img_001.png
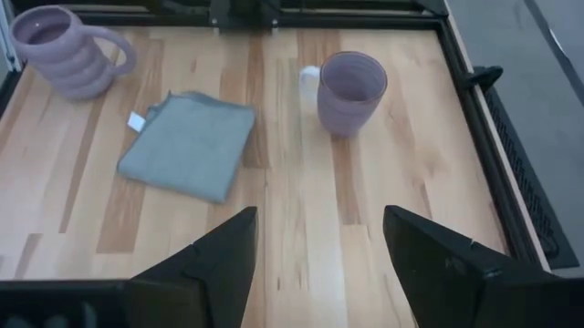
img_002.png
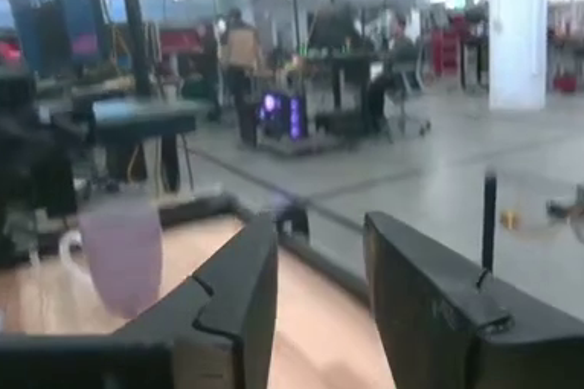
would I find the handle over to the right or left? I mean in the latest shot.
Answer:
Left.
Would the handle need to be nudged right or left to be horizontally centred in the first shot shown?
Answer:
Right.
